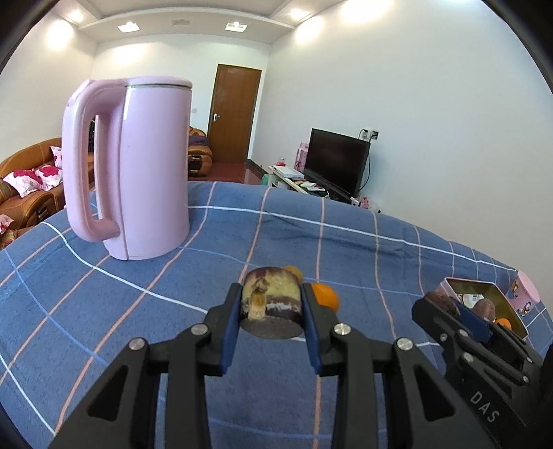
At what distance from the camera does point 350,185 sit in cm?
150.6

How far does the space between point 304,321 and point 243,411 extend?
0.294ft

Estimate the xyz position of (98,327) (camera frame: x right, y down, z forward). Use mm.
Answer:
(-153, 81, 129)

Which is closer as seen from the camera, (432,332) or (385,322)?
(432,332)

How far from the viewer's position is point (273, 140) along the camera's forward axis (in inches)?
122.43

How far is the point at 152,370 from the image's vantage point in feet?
0.198

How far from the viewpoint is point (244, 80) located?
3.284m

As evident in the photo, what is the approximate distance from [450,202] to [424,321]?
124.2 centimetres

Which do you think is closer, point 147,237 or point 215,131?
point 147,237

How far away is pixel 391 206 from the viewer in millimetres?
1309

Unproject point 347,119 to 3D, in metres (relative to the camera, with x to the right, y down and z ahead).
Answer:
(0.701, -1.066, 1.621)

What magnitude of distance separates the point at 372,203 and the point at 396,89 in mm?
942

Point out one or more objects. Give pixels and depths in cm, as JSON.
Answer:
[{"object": "blue checked cloth", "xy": [173, 310], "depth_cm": 17.3}, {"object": "tall pink kettle", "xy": [138, 165], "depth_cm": 17.8}]

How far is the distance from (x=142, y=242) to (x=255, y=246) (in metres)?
0.147

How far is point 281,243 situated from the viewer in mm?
292

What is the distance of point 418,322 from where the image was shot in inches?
4.34

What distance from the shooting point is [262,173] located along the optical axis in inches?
135.85

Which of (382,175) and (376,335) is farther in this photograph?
(382,175)
